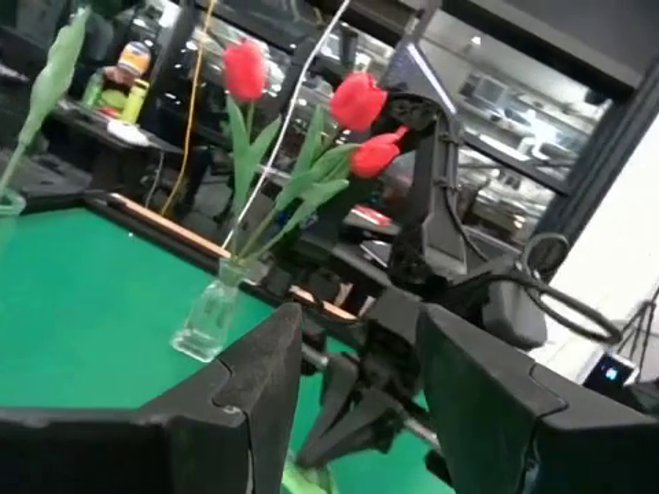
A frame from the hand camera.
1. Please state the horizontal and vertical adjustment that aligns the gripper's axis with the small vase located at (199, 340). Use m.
left 0.134, then down 0.210
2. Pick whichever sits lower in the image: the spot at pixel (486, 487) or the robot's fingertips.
the spot at pixel (486, 487)
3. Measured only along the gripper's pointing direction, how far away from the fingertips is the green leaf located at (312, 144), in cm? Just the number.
32.0
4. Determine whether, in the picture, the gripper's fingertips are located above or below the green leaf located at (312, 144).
below
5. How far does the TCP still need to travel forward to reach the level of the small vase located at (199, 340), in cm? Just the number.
33.9
